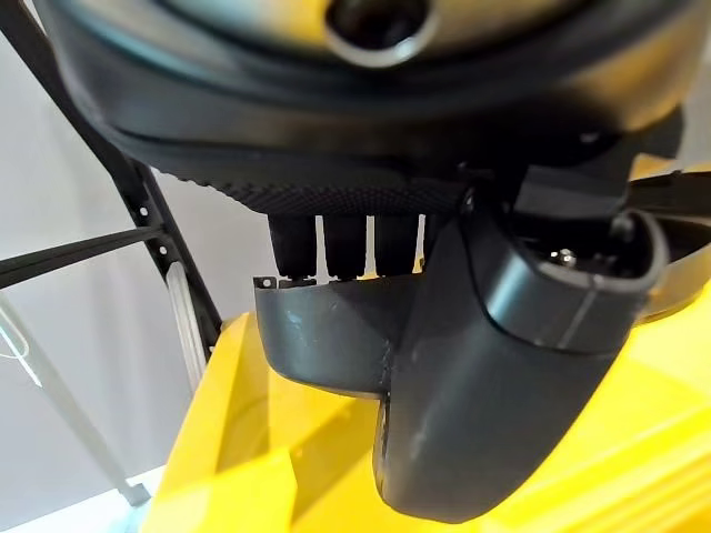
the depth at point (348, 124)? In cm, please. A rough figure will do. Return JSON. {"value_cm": 5}
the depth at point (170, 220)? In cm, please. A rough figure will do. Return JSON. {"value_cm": 47}
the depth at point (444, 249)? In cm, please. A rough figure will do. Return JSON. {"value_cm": 7}
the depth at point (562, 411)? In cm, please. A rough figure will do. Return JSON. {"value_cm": 6}
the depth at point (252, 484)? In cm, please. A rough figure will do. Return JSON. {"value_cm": 19}
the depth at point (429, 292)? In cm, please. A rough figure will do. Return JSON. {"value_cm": 7}
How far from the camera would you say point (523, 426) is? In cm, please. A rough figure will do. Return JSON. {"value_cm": 7}
